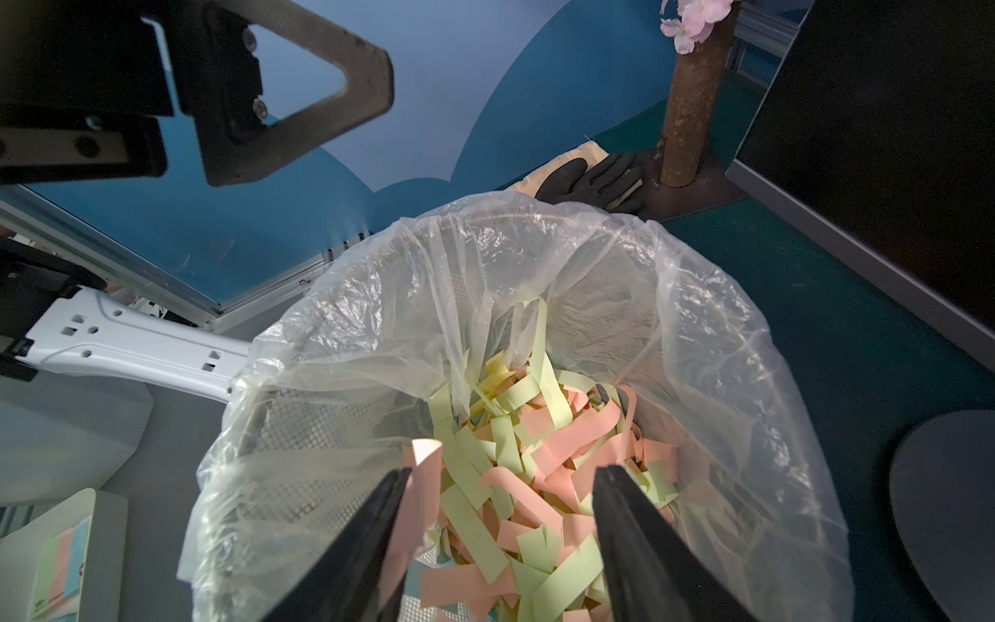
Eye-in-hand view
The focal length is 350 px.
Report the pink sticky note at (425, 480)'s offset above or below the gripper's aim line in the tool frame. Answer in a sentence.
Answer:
I'd say 0.2cm up.
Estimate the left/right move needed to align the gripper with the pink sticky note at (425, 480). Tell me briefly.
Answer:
Something like 2.1cm left.
